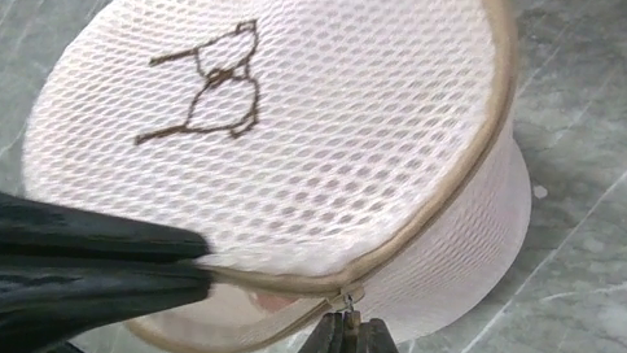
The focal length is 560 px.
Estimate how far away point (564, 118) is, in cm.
30.2
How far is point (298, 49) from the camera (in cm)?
17.1
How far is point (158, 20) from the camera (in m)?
0.187
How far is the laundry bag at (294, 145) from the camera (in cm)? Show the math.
Real span ≈ 13.8 cm
Edge pixels: (22, 170), (510, 127)
Span in pixels = √((510 − 22)² + (170 − 127)²) = 490 px
Depth = focal length × real span / span in pixels = 560 × 13.8 / 490 = 15.8 cm
